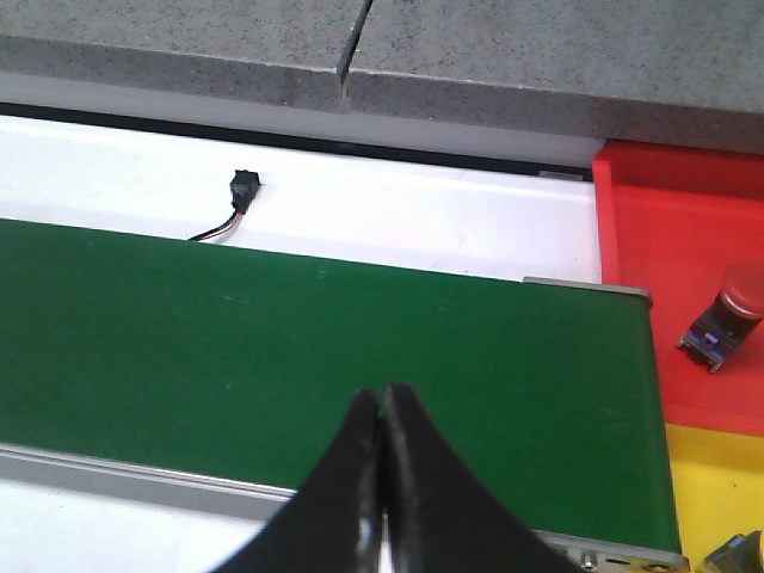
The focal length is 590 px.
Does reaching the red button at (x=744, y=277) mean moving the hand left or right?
Right.
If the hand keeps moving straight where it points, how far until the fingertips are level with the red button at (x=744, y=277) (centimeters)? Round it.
24cm.
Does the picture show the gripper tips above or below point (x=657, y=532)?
Above.
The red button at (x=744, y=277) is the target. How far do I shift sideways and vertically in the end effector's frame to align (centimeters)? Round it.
Right: 22cm, down: 6cm.
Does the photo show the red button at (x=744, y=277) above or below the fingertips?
Above.
